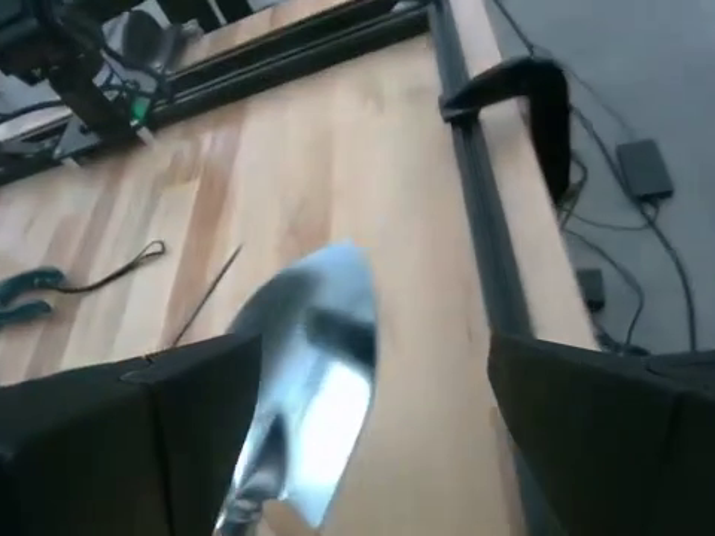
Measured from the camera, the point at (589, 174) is 129.7 centimeters away.
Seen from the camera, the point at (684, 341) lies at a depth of 99.9 centimeters.
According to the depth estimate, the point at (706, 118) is 128.2 centimeters from the camera.
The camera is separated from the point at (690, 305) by 103.5 centimeters.
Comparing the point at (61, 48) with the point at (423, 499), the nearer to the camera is the point at (423, 499).
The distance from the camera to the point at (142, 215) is 43.5 centimeters.
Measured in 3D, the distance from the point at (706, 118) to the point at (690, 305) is 56.5 centimeters.
